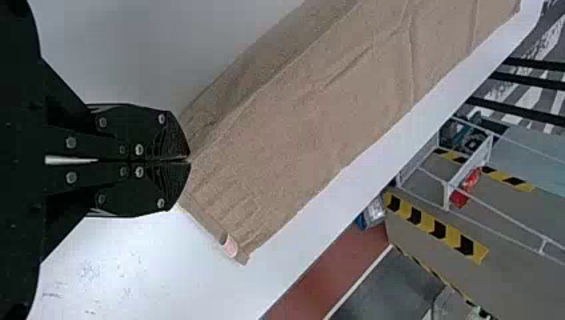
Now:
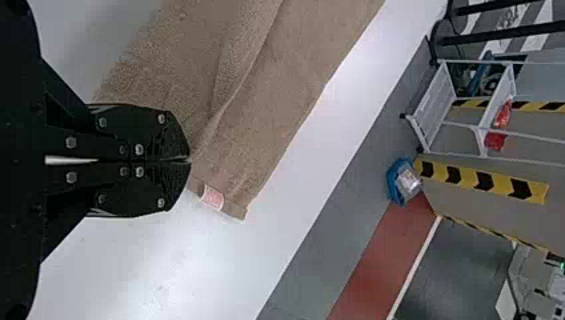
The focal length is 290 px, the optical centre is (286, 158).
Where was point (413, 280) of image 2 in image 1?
[352, 295]
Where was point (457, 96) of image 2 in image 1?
[440, 145]
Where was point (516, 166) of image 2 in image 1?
[468, 225]
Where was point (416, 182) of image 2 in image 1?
[381, 212]
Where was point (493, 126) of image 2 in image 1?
[461, 185]
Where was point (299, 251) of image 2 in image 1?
hidden
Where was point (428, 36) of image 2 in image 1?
hidden
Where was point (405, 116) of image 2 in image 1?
hidden
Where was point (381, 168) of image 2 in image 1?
hidden
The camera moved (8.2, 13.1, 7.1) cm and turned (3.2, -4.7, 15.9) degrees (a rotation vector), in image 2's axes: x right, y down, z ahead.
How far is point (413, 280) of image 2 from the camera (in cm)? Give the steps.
Match in image 1: (352, 295)
Lens distortion: small
Corrected for the turn = (352, 295) rotated by (-3.2, 4.7, -15.9) degrees = (419, 291)
Shift in y = 291 - 280 = 11 px
Pixels from centre = 291 - 158 = 133 px
Depth = (focal length * move down - pixels from centre * move ahead) / shift = (290 * 13.1 - 133 * 7.1) / 11 = (3799 - 944.3) / 11 = 2854.7 / 11 = 259.5 cm
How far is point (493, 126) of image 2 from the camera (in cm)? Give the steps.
Match in image 1: (461, 185)
Lens distortion: small
Corrected for the turn = (461, 185) rotated by (-3.2, 4.7, -15.9) degrees = (498, 148)
Shift in y = 148 - 126 = 22 px
Pixels from centre = 148 - 158 = -10 px
Depth = (focal length * move down - pixels from centre * move ahead) / shift = (290 * 13.1 - (-10) * 7.1) / 22 = (3799 - (-71)) / 22 = 3870 / 22 = 175.9 cm
